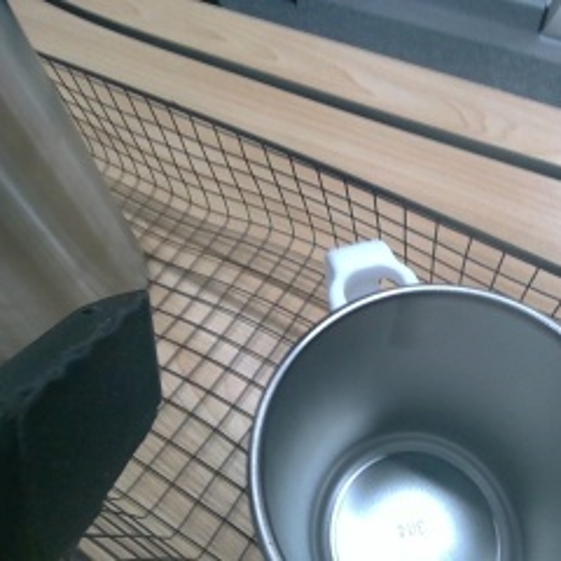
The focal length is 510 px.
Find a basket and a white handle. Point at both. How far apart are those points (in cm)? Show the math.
Basket: at (239, 209), depth ≈ 29.4 cm
White handle: at (363, 262), depth ≈ 16.1 cm
Offset across the image ≈ 7.7 cm
Depth offset = 29.4 − 16.1 = 13.3 cm
Straight-line distance = √(offset across the image² + depth offset²) = √(7.7² + 13.3²) = 15.4 cm
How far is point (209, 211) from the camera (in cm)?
29.3
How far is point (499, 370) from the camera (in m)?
0.147
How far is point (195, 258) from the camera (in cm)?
27.4
